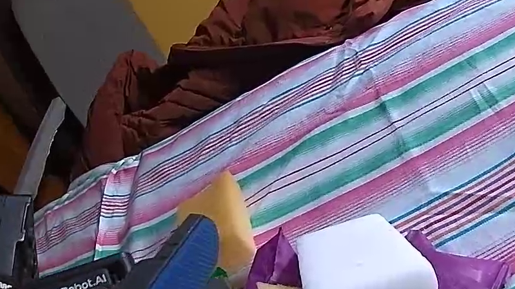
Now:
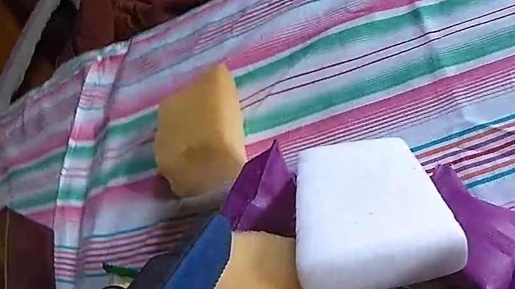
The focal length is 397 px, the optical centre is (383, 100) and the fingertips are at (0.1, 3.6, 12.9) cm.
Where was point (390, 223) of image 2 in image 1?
[375, 268]
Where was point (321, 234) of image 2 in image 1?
[322, 284]
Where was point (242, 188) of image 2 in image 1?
[259, 268]
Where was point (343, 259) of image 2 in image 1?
out of view
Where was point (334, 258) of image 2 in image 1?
out of view
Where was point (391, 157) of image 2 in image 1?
[372, 226]
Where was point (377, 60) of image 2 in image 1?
[353, 152]
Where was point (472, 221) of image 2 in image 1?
[443, 271]
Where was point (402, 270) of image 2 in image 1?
out of view
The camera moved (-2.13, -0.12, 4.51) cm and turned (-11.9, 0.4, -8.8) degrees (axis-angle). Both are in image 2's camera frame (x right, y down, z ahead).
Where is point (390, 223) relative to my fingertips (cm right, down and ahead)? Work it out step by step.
In image 1: (375, 268)
Lens distortion: too large to triangulate
Depth by eye ≈ 12.9 cm
Right of the camera = (x - centre x) × depth / focal length = (390 - 383) × 12.9 / 397 = 0.2 cm
Down from the camera = (y - centre y) × depth / focal length = (223 - 100) × 12.9 / 397 = 4.0 cm
From the fingertips = (right, down, depth) - fingertips = (0.2, 4.0, 12.9) - (0.1, 3.6, 12.9) = (0.1, 0.4, 0.0) cm
Between the fingers? yes
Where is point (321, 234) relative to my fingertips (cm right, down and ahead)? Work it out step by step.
In image 1: (322, 284)
Lens distortion: too large to triangulate
Depth by eye ≈ 12.5 cm
Right of the camera ≈ -2.1 cm
Down from the camera ≈ 4.4 cm
From the fingertips = (right, down, depth) - fingertips = (-2.1, 4.4, 12.5) - (0.1, 3.6, 12.9) = (-2.2, 0.8, -0.4) cm
Between the fingers? maybe
